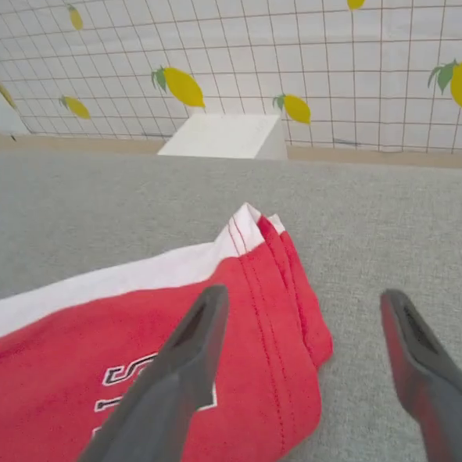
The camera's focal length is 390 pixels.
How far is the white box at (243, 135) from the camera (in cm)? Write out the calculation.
Real size: about 23.9 cm
Edges: (174, 133), (283, 137)
Size in the image = sqrt((283 - 174)^2 + (137 - 133)^2) = 109 px
Depth = focal length * real size / size in the image = 390 * 23.9 / 109 = 85.5 cm
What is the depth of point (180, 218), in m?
0.28
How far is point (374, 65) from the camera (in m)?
0.69
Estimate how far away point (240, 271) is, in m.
0.21
